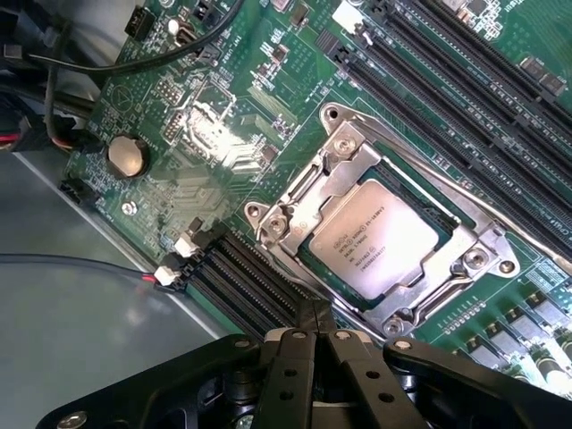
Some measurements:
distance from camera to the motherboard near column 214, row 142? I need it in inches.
6.5 in.

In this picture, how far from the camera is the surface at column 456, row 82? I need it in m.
0.129 m.

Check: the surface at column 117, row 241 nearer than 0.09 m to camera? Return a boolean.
False

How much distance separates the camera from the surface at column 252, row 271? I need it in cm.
17.5 cm.

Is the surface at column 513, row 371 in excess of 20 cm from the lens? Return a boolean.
False

